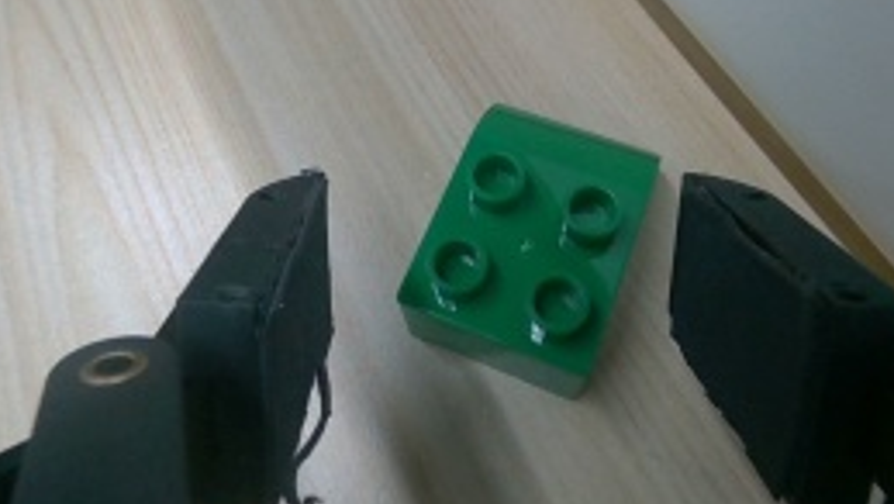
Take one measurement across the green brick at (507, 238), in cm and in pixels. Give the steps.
Physical size ≈ 3.2 cm
Edges: (435, 212), (623, 280)
Size in pixels = sqrt((623 - 435)^2 + (280 - 212)^2) = 200 px
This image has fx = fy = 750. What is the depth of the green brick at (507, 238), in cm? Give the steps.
Depth = focal length * physical size / size in pixels = 750 * 3.2 / 200 = 12.0 cm
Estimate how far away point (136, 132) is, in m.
0.16
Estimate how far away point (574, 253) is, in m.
0.12
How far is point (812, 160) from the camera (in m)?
0.13
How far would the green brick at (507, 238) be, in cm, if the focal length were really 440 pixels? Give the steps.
Depth = focal length * physical size / size in pixels = 440 * 3.2 / 200 = 7.0 cm
